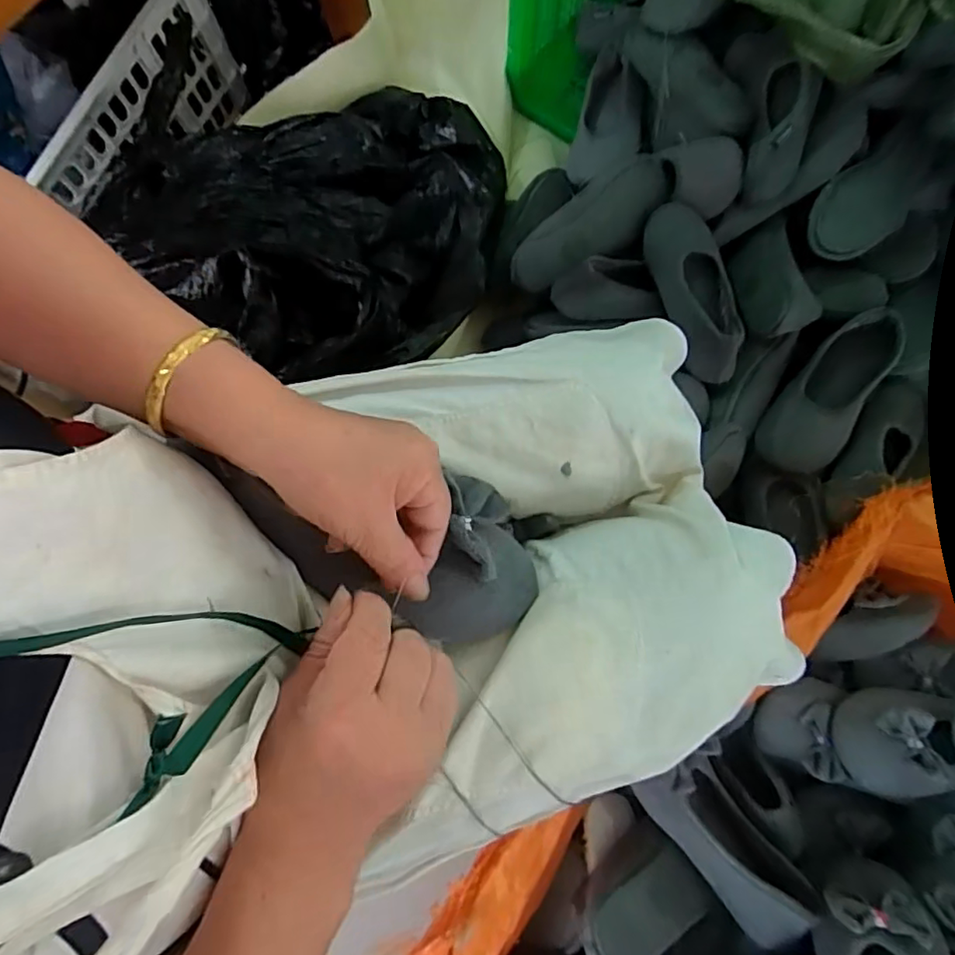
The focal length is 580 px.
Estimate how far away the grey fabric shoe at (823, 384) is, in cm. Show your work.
Opposite edges: (892, 310), (774, 467)
Real size across the view: about 24.3 cm
Size in pixels = sqrt((892 - 774)^2 + (467 - 310)^2) = 196 px
Depth = focal length * real size / size in pixels = 580 * 24.3 / 196 = 71.9 cm
